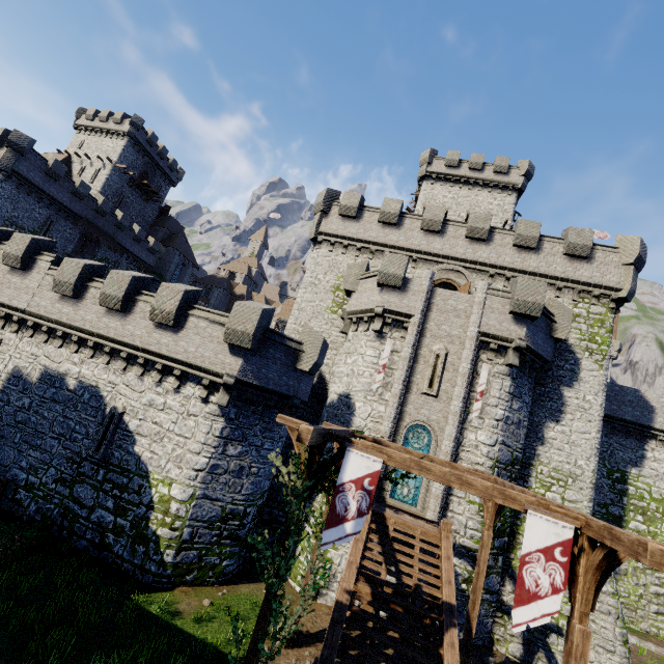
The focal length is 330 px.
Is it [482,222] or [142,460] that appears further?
[482,222]

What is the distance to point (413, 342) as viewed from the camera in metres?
17.3

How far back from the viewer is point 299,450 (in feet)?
24.8

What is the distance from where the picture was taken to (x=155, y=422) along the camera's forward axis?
1467cm

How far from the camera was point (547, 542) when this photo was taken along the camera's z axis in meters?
6.30

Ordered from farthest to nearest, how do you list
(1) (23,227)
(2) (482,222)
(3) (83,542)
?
(1) (23,227)
(2) (482,222)
(3) (83,542)

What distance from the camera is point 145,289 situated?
55.3ft

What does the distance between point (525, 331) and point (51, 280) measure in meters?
24.5

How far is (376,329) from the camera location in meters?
18.0

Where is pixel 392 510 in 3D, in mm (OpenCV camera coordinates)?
(2614, 7707, 14297)

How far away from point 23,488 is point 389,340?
18.3 meters

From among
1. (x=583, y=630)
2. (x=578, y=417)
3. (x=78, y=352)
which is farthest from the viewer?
(x=578, y=417)

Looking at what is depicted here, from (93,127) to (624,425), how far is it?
71198 millimetres

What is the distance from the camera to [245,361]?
14492 millimetres

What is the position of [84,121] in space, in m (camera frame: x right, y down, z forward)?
(-36.26, -30.79, 48.66)

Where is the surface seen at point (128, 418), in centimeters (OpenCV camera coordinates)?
(-917, 390, 1494)

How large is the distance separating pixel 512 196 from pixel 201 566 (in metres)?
40.1

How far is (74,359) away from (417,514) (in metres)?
18.0

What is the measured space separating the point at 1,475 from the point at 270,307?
14.5 meters

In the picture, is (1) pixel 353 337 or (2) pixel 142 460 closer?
(2) pixel 142 460

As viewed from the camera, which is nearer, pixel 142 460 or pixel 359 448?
pixel 359 448

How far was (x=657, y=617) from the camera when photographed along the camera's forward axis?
2120 centimetres

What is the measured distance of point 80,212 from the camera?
37.4 m
